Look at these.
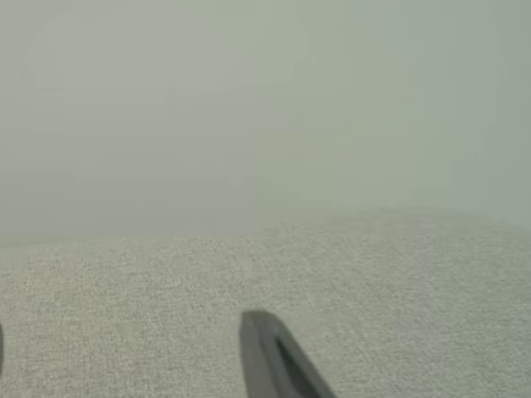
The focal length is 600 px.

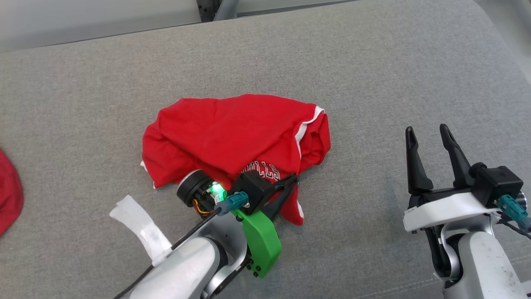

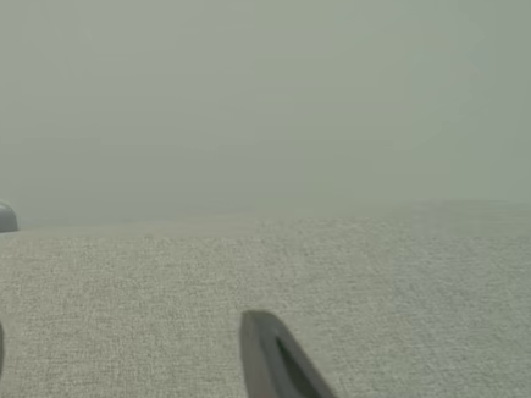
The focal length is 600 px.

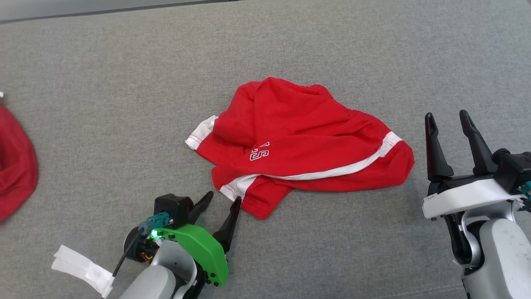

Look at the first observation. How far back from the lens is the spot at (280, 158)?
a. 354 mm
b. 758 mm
b. 758 mm
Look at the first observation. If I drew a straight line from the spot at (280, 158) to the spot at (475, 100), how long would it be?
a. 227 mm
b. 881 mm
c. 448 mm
a. 227 mm
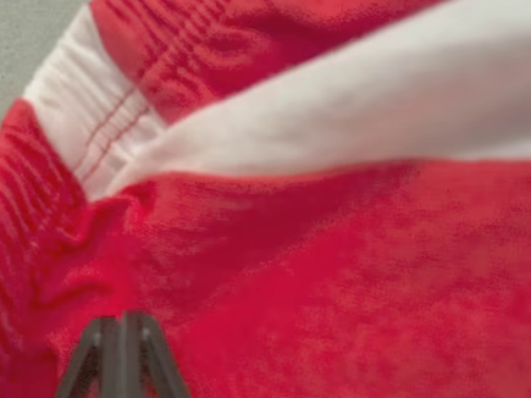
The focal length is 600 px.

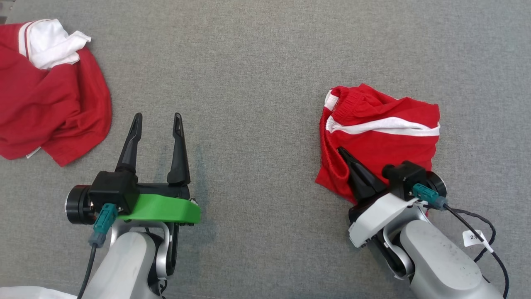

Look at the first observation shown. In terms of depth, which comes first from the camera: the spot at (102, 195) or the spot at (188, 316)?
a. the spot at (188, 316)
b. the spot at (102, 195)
a. the spot at (188, 316)
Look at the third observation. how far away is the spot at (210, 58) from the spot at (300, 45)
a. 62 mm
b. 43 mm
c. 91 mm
c. 91 mm
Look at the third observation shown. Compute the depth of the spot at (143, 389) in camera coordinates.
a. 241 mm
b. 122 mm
a. 241 mm
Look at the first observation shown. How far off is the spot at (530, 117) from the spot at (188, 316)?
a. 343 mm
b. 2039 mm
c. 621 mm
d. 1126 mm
c. 621 mm
